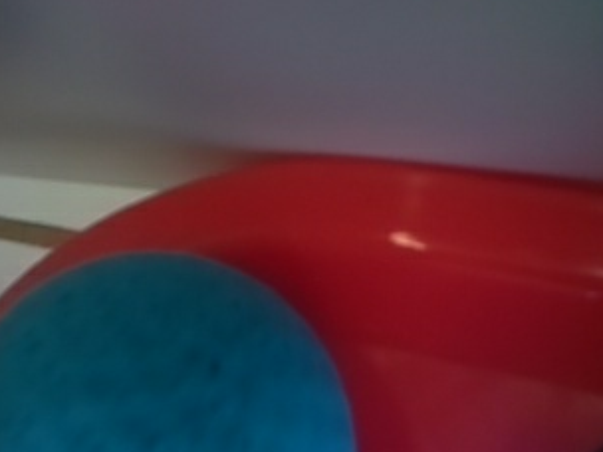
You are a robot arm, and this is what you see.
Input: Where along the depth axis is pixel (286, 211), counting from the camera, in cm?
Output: 10.9
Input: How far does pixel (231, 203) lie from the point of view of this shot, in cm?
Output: 11.1
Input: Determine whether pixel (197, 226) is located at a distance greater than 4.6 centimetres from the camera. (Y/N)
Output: Y.
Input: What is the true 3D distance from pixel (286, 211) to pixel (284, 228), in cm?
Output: 0.3
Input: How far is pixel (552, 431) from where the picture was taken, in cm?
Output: 10.1
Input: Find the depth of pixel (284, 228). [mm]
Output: 108
